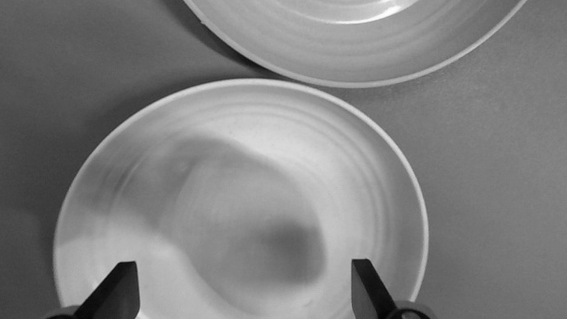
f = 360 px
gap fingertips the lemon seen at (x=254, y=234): 0.04m
